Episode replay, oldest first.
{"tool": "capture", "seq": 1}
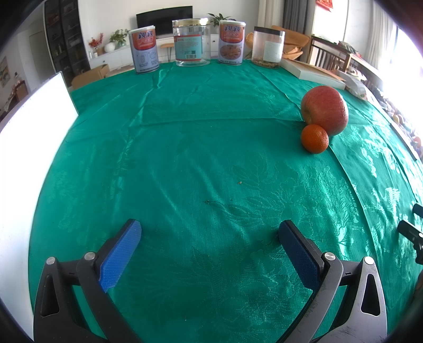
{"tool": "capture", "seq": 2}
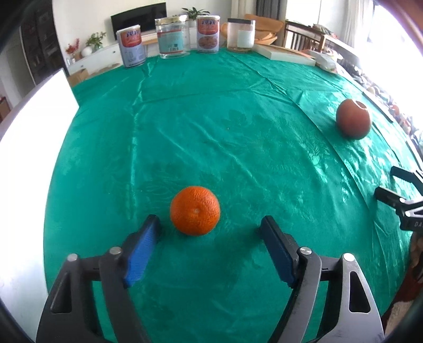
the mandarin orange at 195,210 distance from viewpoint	101 mm.
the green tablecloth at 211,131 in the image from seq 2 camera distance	178 mm.
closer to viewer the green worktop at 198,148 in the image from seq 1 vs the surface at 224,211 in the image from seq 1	The surface at 224,211 in the image from seq 1.
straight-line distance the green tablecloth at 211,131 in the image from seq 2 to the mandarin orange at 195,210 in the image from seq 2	105 mm.
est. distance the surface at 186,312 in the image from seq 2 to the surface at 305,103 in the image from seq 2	317 mm.
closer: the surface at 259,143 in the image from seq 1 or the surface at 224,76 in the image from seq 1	The surface at 259,143 in the image from seq 1.
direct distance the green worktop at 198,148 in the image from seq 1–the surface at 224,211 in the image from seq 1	71 mm.
